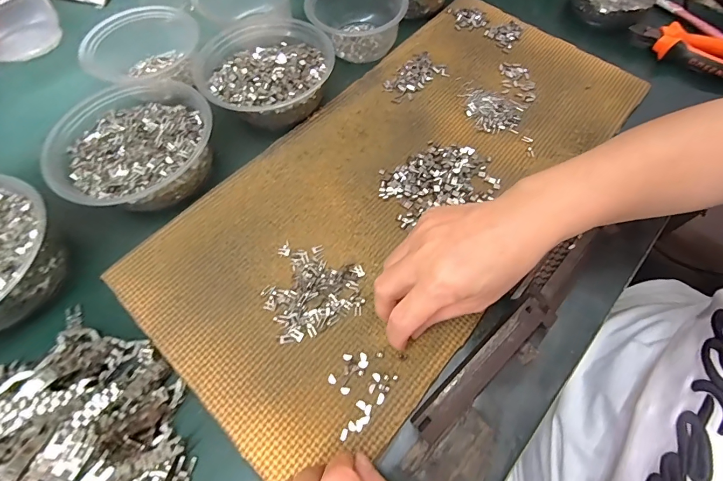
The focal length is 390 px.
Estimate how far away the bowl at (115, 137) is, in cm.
36.5
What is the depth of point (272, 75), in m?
0.396
